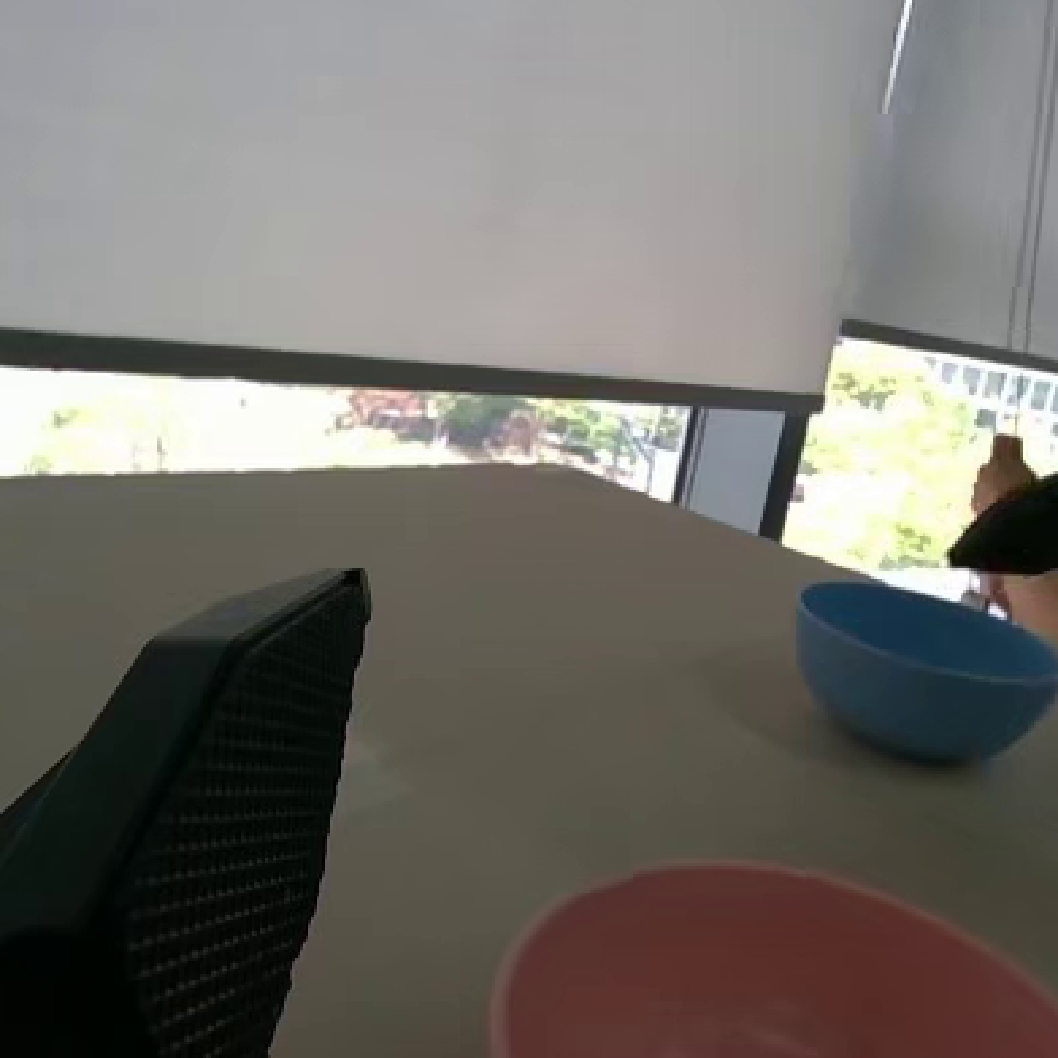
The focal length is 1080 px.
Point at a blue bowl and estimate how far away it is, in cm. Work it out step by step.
Location: (926, 669)
Edge pixels: (796, 642), (1046, 714)
Size in pixels = sqrt((1046 - 796)^2 + (714 - 642)^2) = 260 px
Real size ≈ 11.8 cm
Distance = focal length * real size / size in pixels = 1080 * 11.8 / 260 = 49.0 cm
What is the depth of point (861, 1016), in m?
0.276
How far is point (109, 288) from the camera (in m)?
0.768
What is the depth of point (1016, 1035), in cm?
25.2
